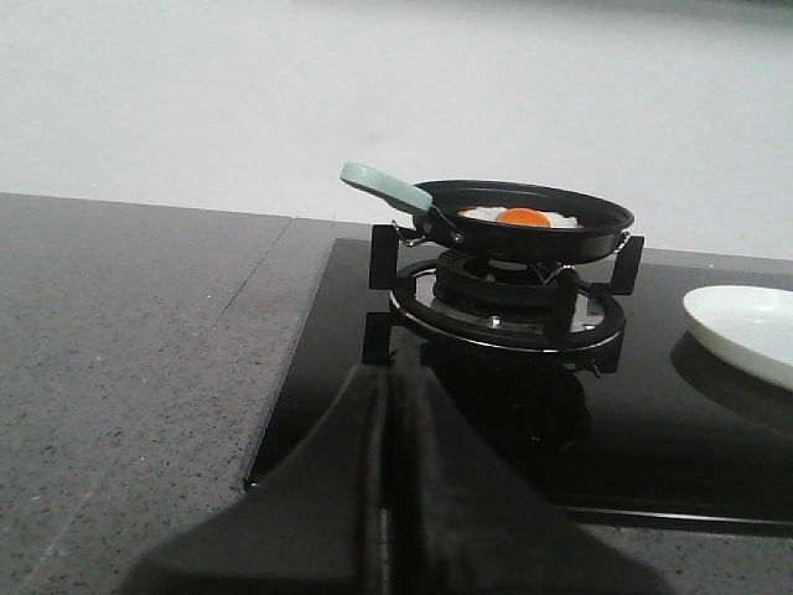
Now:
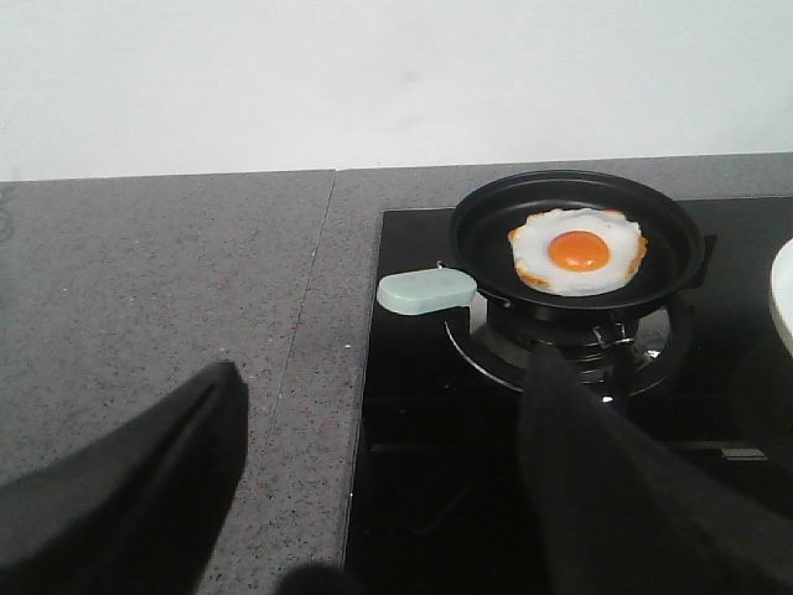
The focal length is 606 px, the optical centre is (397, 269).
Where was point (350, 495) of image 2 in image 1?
[280, 389]
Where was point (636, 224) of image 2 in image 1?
[571, 218]
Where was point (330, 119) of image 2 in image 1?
[294, 166]
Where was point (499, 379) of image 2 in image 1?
[442, 331]
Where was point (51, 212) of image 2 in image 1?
out of view
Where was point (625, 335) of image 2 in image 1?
[564, 272]
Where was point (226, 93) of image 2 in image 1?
[200, 128]
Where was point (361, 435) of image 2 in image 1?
[297, 355]
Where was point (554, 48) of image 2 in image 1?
[499, 128]
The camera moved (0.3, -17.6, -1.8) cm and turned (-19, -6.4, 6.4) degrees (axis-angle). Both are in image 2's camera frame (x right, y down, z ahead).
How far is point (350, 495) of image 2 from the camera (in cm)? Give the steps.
Same point in image 1: (280, 389)
Lens distortion: small
With the camera's turn undone = (280, 389) rotated by (19, 6.4, -6.4) degrees = (353, 194)
Shift in y = 194 − 495 = -301 px
Pixels from centre = 194 − 269 = -75 px
Depth = (focal length × move down − pixels from centre × move ahead) ÷ shift = (606 × (-17.6) − (-75) × (-1.8)) ÷ (-301) = (-10665.6 − 135) ÷ (-301) = -10800.6 ÷ (-301) = 35.9 cm
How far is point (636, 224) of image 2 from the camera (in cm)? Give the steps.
Same point in image 1: (571, 218)
Lens distortion: small
With the camera's turn undone = (571, 218) rotated by (19, 6.4, -6.4) degrees = (649, -32)
Shift in y = -32 − 224 = -256 px
Pixels from centre = -32 − 269 = -301 px
Depth = (focal length × move down − pixels from centre × move ahead) ÷ shift = (606 × (-17.6) − (-301) × (-1.8)) ÷ (-256) = (-10665.6 − 541.8) ÷ (-256) = -11207.4 ÷ (-256) = 43.8 cm
